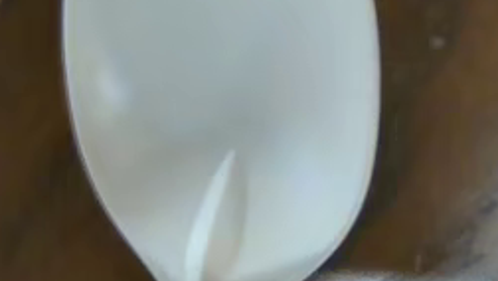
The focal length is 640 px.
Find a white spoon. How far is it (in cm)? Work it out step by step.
Position in the image: (222, 36)
Edges: (82, 152), (374, 152)
Size in the image = 374 − 82 = 292 px
Actual size ≈ 3.9 cm
Distance = focal length × actual size / size in the image = 640 × 3.9 / 292 = 8.5 cm
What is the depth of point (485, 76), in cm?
8.2
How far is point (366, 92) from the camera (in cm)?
8.2
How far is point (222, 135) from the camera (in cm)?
8.5
